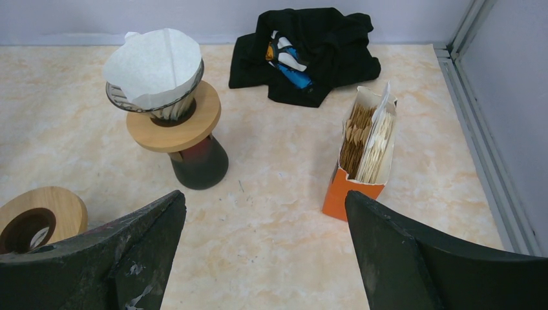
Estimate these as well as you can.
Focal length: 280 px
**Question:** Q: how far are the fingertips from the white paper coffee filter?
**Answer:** 0.27 m.

